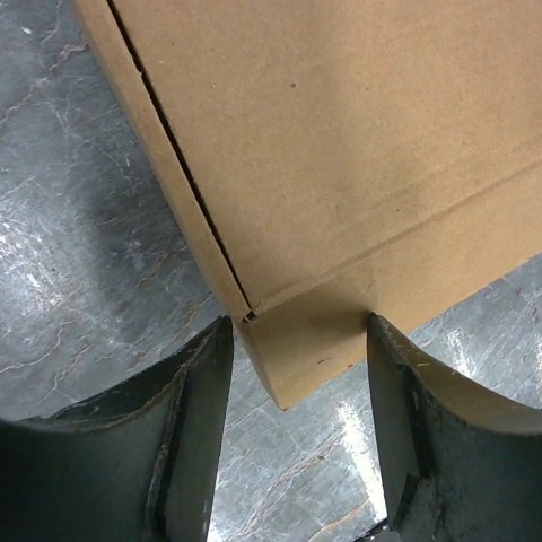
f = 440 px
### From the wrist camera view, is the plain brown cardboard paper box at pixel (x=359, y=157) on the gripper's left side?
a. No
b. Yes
a

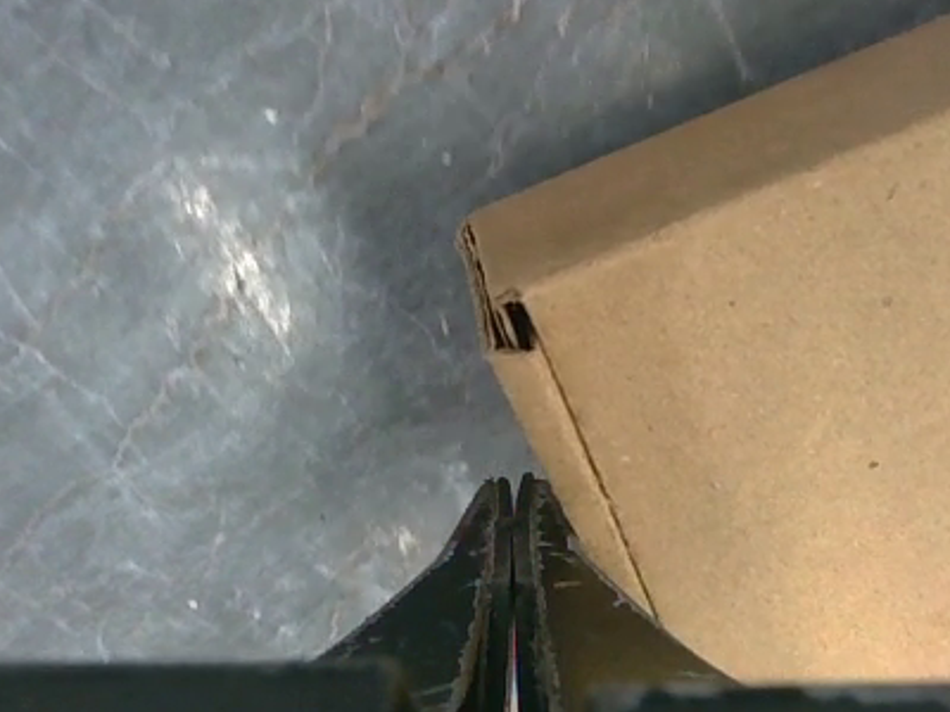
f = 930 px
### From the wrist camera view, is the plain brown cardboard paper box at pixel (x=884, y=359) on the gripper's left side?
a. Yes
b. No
b

